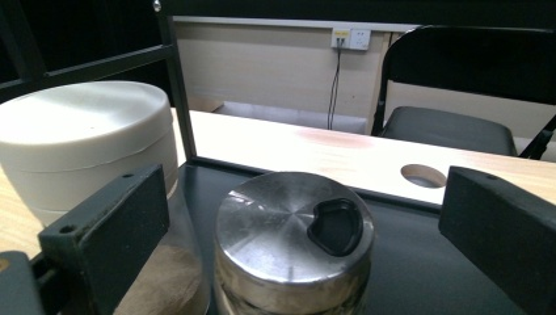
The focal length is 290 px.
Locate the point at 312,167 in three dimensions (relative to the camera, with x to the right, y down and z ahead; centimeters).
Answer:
(4.5, 1.1, 36.0)

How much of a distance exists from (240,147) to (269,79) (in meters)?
1.195

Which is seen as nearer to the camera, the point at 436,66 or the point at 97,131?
the point at 97,131

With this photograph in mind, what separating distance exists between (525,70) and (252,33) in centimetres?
113.5

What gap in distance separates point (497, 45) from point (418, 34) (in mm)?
166

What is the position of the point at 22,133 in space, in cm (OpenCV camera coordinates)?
(-7.4, -0.7, 8.2)

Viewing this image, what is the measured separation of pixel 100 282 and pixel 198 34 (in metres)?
1.700

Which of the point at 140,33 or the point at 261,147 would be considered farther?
the point at 140,33

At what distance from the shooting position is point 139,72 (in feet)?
4.345

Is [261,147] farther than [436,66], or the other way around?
[436,66]

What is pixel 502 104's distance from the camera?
3.868 feet

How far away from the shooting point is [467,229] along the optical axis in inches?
3.30

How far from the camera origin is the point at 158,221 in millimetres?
88

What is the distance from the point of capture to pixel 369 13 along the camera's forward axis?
17.8 centimetres

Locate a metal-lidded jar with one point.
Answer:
[295,230]

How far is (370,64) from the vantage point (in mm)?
1325

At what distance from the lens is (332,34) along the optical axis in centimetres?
130.7

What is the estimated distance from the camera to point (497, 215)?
7.4cm
